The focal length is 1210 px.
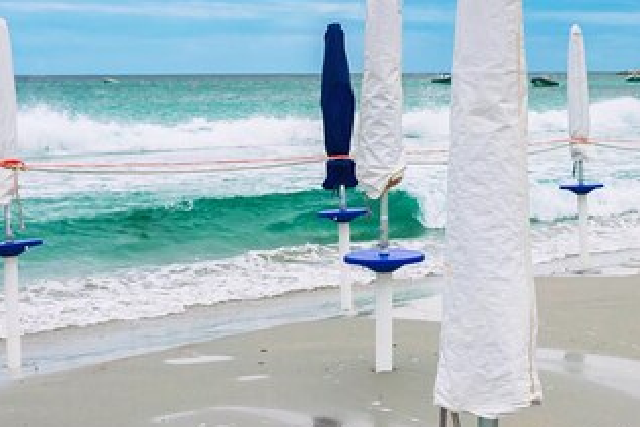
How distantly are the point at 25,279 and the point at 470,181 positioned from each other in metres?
12.6

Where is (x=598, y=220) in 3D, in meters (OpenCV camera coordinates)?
(4.91, 0.12, 21.25)

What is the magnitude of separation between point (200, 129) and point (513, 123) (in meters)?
45.1

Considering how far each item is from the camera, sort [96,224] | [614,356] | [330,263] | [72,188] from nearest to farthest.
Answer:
[614,356]
[330,263]
[96,224]
[72,188]

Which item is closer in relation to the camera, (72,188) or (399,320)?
(399,320)

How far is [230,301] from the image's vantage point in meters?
14.1

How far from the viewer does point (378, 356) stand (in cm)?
929

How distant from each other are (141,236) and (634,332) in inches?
403

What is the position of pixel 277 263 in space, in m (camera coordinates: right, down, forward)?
(-0.60, 0.70, 17.17)

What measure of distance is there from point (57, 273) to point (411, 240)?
6060 millimetres

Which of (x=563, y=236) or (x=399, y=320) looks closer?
(x=399, y=320)

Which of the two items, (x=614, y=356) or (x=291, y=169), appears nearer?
(x=614, y=356)

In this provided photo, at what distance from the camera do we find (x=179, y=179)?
1112 inches

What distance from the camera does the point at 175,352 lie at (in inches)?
413

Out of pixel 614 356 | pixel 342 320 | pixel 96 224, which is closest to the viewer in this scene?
pixel 614 356

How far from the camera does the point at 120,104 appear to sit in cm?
7991

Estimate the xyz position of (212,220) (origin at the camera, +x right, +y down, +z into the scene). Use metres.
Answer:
(-1.89, 0.12, 21.26)

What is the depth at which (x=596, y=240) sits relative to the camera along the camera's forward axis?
61.6 feet

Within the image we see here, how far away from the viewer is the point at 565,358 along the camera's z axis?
9.80 meters

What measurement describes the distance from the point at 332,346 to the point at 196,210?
12017 mm

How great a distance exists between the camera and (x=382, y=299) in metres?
9.14

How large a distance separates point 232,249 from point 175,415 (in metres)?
10.7

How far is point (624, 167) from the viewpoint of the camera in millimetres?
31299
